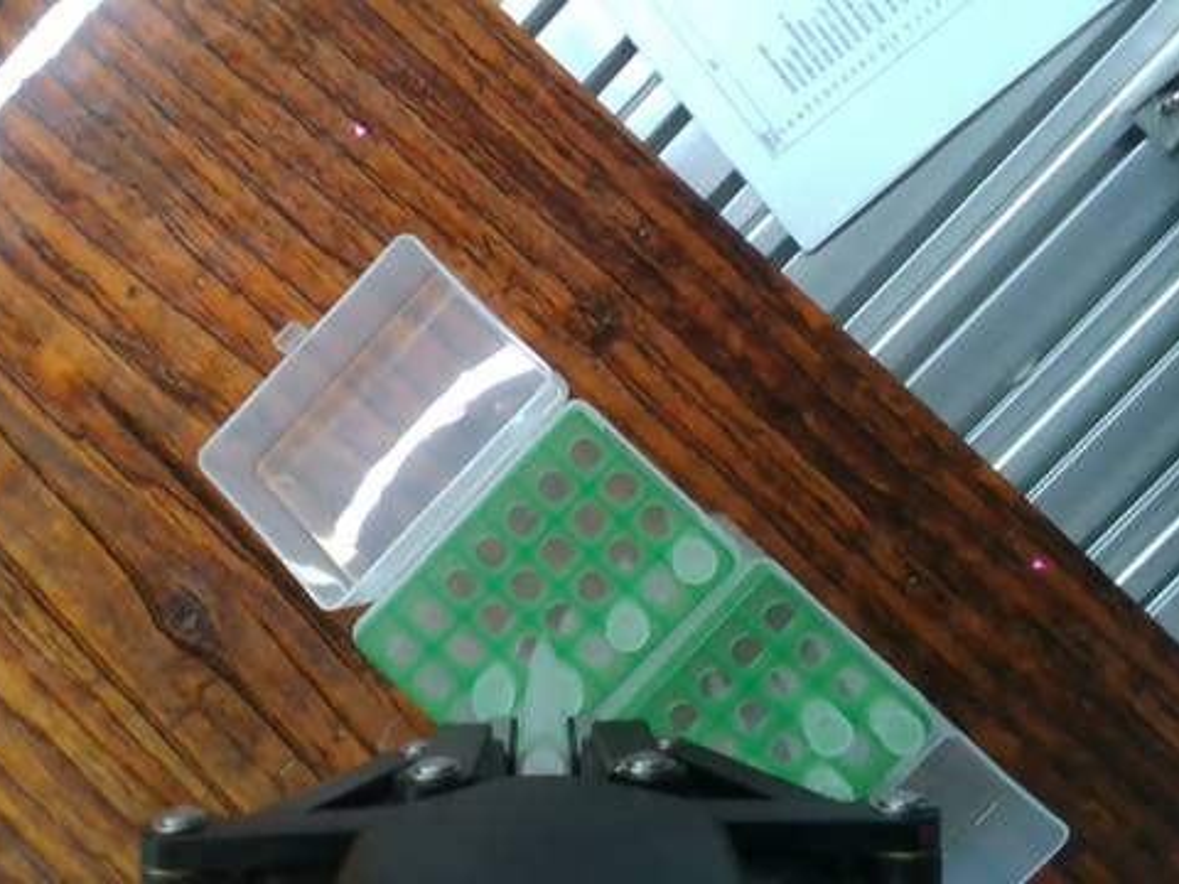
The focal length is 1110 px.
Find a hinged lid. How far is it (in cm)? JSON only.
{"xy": [404, 401], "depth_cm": 49.8}
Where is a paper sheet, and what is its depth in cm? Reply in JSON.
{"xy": [826, 84], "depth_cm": 51.5}
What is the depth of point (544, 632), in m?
0.40
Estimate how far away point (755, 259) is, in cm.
52.2
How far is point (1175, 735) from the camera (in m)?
0.53
